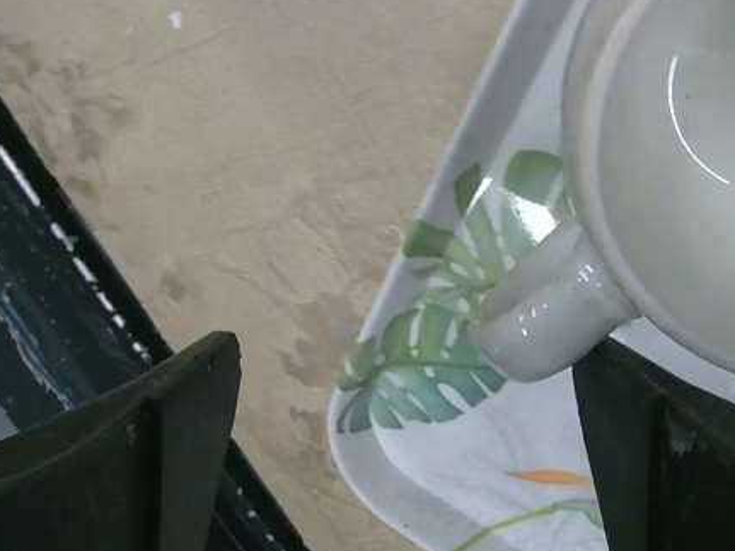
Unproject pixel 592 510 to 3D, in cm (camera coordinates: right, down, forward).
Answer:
(8.2, 8.5, 23.8)

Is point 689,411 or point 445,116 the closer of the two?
point 689,411

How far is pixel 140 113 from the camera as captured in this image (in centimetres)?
25.8

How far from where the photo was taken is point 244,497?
0.324 meters

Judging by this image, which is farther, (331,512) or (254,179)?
(331,512)

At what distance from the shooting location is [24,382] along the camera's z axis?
0.346 m

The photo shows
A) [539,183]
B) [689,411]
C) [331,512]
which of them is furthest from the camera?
[331,512]

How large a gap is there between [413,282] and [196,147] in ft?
0.319

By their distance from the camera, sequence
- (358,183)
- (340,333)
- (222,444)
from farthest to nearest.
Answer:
(340,333), (358,183), (222,444)

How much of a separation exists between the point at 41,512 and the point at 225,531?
0.277m

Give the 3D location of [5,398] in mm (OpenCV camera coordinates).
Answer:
(-187, 64, 358)

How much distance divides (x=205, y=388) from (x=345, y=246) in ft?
0.398

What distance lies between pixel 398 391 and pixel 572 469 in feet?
0.228

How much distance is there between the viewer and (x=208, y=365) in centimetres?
12.9

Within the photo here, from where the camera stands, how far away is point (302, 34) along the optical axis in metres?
0.217

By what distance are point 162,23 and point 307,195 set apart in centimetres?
7.8

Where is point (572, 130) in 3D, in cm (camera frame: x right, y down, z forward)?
(3.2, -2.3, 10.3)

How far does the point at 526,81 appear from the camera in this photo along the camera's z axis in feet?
0.617

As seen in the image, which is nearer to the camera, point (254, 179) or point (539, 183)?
point (539, 183)

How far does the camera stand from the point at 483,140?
19.7cm

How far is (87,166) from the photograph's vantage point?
11.01 inches

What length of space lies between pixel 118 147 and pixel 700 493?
0.246 meters

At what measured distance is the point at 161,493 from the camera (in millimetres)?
106
